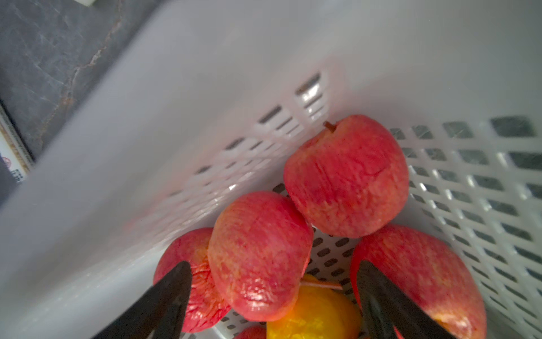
Query: Is it correct to say that the red apple at pixel x=345, y=173 sits nearer to the camera than the yellow fruit at pixel x=324, y=315?
Result: yes
Query: Suppose the red apple at pixel x=345, y=173 were placed in the yellow fruit at pixel x=324, y=315's spot. Would it appear smaller in the camera image than it does now?
Result: yes
